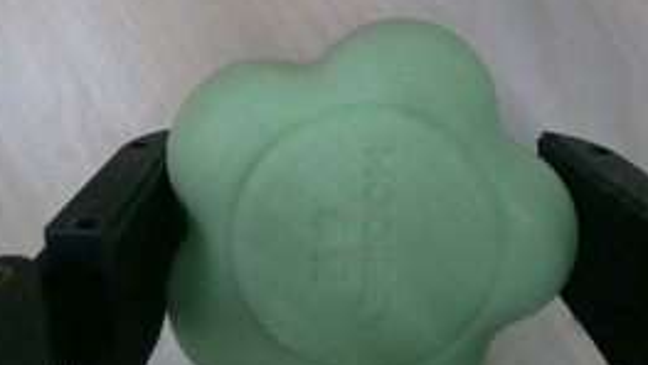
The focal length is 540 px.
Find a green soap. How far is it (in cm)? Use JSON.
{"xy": [383, 240], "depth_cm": 6.5}
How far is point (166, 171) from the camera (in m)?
0.077
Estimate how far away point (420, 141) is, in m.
0.065
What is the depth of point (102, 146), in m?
0.150
